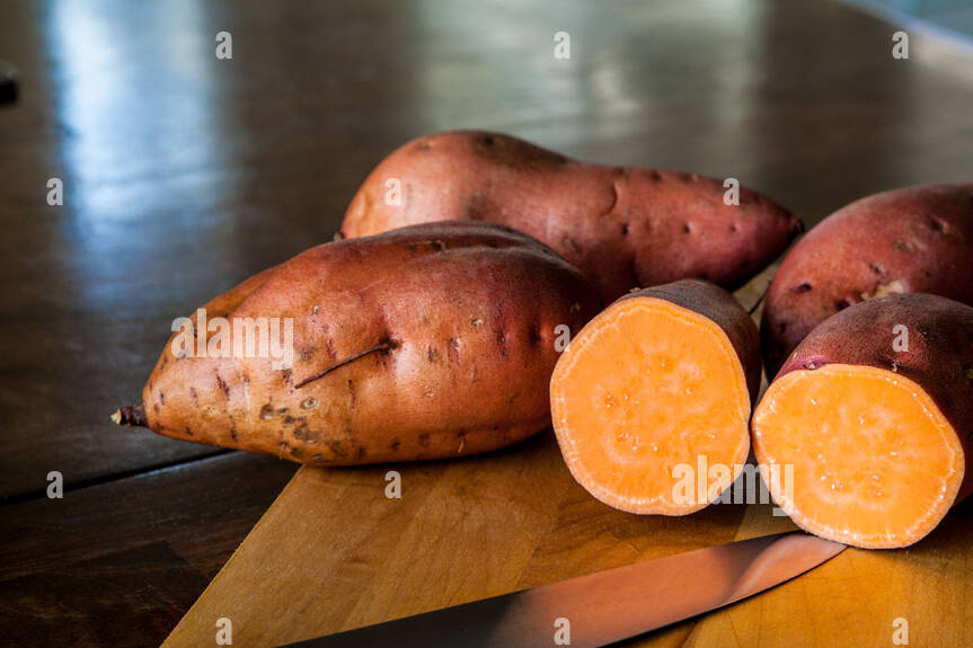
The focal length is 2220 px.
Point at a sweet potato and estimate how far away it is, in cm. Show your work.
Position in the image: (377, 349)
Opposite edges: (117, 415), (596, 305)
Span in the image = √((596 − 117)² + (415 − 305)²) = 491 px
Physical span ≈ 14.6 cm
Depth = focal length × physical span / span in the image = 2220 × 14.6 / 491 = 66.0 cm
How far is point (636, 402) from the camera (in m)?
0.646
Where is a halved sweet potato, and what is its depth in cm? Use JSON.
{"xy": [892, 418], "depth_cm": 62.3}
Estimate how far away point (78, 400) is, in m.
0.737
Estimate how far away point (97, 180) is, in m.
0.953
